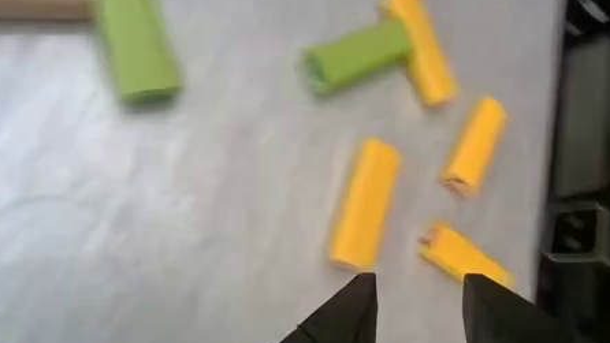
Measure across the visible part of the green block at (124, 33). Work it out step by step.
Physical size ≈ 2.5 cm
Edges: (104, 40), (162, 23)
Size in pixels = √((162 - 104)² + (40 - 23)²) = 60 px
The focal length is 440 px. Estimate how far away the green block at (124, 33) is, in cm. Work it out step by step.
Distance = focal length × physical size / size in pixels = 440 × 2.5 / 60 = 18.3 cm
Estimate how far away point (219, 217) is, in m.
0.211
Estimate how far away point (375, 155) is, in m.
0.251
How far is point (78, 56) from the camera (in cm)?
18.5
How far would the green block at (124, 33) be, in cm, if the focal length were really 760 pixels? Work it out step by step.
Distance = focal length × physical size / size in pixels = 760 × 2.5 / 60 = 31.7 cm
